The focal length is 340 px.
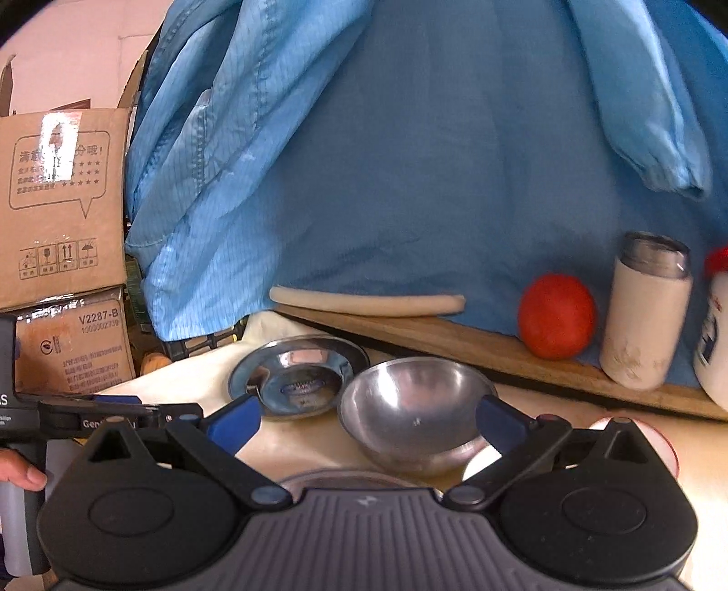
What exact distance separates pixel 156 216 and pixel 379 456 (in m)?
0.288

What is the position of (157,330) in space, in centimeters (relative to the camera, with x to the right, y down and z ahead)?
(-26.0, 1.6, 36.0)

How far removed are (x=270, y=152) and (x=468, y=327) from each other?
26.6 centimetres

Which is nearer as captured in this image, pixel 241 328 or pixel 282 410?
pixel 282 410

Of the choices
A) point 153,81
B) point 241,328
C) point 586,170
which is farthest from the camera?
point 241,328

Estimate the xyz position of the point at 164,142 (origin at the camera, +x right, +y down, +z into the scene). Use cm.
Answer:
(-22.0, -18.8, 28.1)

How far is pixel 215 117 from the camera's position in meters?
0.209

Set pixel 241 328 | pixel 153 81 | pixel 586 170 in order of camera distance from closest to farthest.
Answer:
1. pixel 586 170
2. pixel 153 81
3. pixel 241 328

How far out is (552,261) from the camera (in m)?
0.263

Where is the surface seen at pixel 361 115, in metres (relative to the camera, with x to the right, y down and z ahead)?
(-0.008, -0.224, 0.327)

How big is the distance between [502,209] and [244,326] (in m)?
0.382

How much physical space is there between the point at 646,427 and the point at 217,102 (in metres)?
0.423

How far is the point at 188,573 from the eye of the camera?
0.033m

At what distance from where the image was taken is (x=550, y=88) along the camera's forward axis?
0.623 ft

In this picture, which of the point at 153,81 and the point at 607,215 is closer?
the point at 607,215

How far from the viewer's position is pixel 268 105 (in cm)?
24.5

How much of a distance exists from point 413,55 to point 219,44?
200mm

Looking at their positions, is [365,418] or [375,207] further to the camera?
[375,207]

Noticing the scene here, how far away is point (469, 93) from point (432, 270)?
195mm

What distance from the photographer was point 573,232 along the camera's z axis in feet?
0.778

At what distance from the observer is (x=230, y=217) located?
0.330 m

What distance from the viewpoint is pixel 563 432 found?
2.99 inches

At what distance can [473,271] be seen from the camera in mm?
337
